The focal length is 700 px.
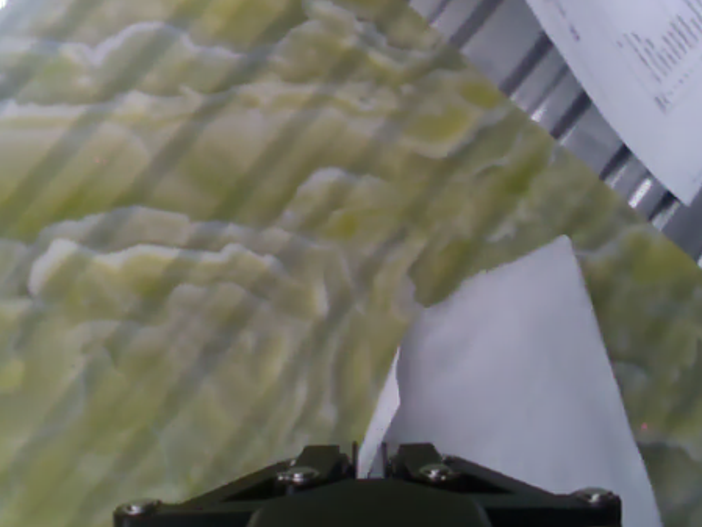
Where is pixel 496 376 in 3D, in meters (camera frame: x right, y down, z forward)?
(0.079, 0.061, 0.383)

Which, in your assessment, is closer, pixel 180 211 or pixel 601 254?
pixel 180 211

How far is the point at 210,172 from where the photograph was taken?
1.201 ft

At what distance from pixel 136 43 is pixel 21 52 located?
5.4 centimetres

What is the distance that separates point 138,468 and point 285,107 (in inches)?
7.76

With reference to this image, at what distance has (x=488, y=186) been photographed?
39.2 cm

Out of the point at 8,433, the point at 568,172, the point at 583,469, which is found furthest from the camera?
the point at 568,172

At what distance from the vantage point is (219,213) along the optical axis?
0.37 m

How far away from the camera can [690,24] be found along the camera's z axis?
0.42 metres

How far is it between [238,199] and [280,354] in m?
0.08

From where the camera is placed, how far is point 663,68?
0.41m

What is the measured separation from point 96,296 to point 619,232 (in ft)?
0.94

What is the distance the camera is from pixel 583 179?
1.320ft

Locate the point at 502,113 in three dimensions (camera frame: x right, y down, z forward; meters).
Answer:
(0.086, -0.085, 0.395)

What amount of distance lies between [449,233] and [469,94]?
7.9cm

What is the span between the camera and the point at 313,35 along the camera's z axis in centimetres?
37.8

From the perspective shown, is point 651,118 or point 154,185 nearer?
point 154,185

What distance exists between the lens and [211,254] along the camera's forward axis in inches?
14.37

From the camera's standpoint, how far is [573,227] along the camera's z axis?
40.0cm

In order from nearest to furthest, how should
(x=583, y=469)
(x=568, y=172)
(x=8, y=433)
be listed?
(x=8, y=433) < (x=583, y=469) < (x=568, y=172)

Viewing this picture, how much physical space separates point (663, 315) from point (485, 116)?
15.7cm

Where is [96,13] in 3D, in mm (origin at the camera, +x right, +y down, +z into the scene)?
(-127, -125, 360)
